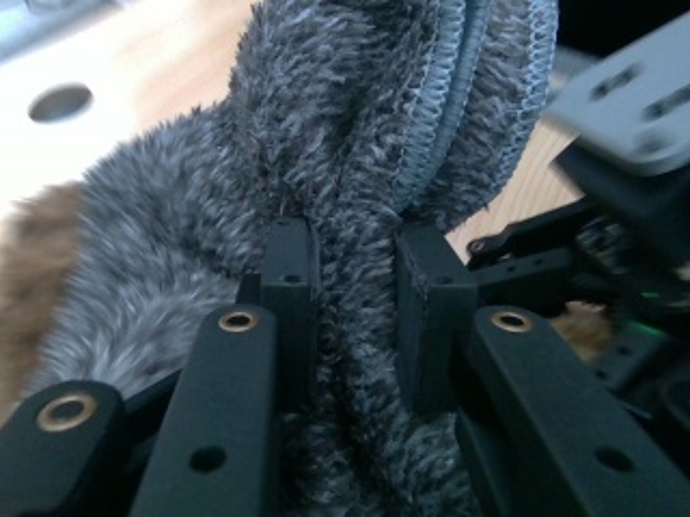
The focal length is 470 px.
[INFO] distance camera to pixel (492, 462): 7 cm.
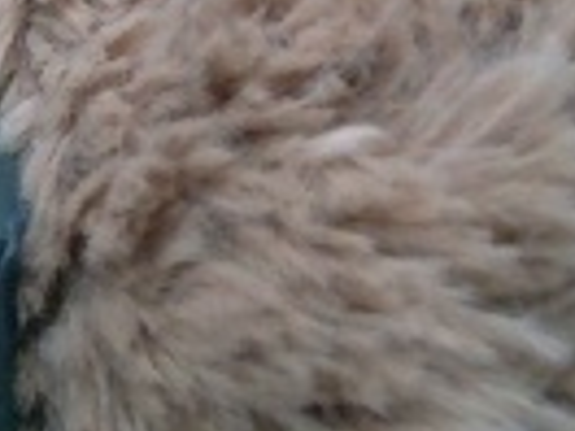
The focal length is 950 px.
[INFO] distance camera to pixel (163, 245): 7 cm.
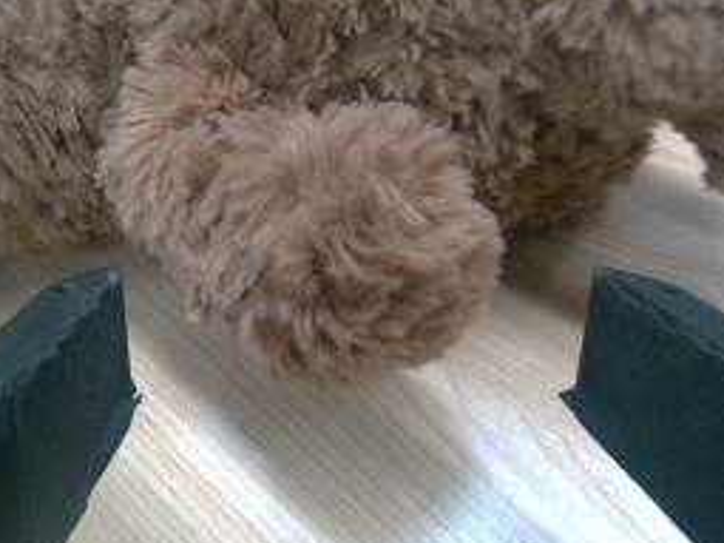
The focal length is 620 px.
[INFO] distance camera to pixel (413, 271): 10 cm.
